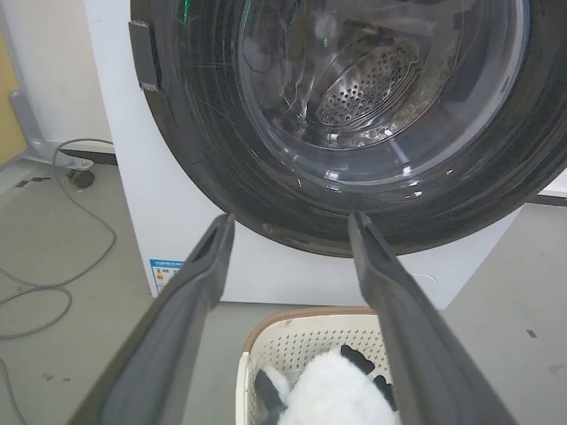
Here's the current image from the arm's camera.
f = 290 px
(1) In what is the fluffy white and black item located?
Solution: In the light-coloured basket
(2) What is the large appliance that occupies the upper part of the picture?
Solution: A front-loading washing machine
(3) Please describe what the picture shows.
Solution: Two gripper fingers extend toward a white front-loading washing machine with a dark-rimmed round door, in front of which a light-coloured basket holding a fluffy white and black item stands on a grey floor.
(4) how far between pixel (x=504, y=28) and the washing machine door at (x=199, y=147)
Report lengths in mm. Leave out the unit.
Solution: 375
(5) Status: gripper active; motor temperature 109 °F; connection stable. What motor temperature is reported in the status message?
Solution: 109 °F
